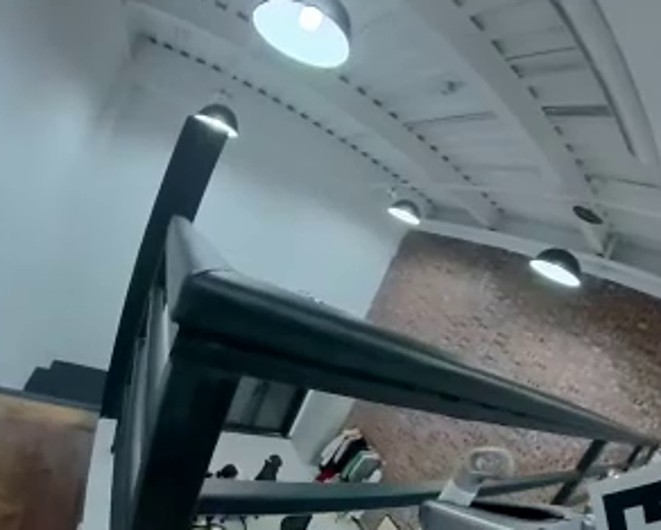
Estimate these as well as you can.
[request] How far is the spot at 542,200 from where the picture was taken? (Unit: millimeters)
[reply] 4528 millimeters
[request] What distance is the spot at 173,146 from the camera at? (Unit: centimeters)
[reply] 501.5 centimeters
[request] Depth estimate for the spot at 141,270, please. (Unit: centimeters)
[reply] 119.7 centimeters
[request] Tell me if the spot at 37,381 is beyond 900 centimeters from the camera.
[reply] no
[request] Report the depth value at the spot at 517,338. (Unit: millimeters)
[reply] 4431 millimeters
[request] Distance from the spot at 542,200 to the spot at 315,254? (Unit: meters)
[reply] 3.859 meters
